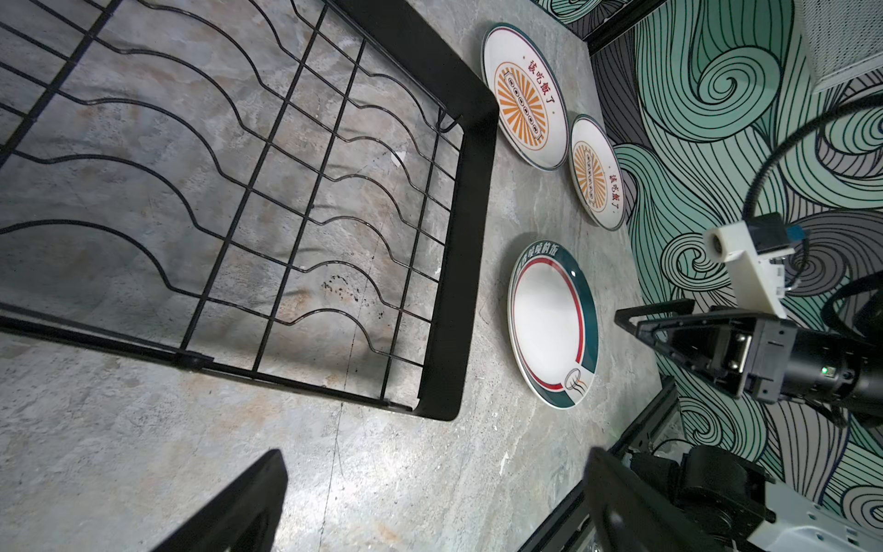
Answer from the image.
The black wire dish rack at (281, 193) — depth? The black wire dish rack at (281, 193) has a depth from the camera of 222 mm.
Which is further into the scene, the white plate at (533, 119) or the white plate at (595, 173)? Between the white plate at (533, 119) and the white plate at (595, 173), the object deeper in the scene is the white plate at (595, 173).
